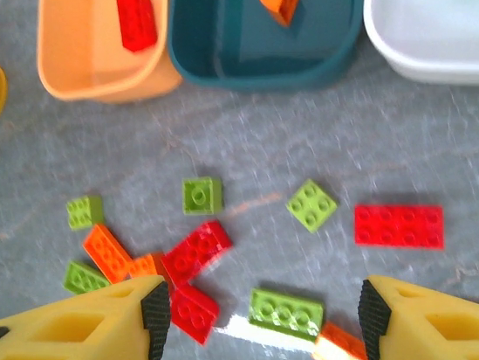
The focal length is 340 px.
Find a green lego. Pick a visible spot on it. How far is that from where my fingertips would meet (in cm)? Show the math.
Where the fingertips would meet: pixel (264, 290), depth ~ 9.3 cm
Green lego: pixel (285, 314), depth ~ 29.3 cm
Forward = object depth - fingertip depth = 29.3 - 9.3 = 20.0 cm
Right of the fingertips ~ 2.0 cm
Down from the fingertips ~ 9.6 cm
Distance = sqrt(forward**2 + right**2 + down**2) = sqrt(20.0**2 + 2.0**2 + 9.6**2) = 22.3 cm
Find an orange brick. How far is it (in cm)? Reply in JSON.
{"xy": [341, 352], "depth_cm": 25.2}
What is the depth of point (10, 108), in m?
0.467
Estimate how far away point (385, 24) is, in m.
0.284
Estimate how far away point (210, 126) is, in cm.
34.7
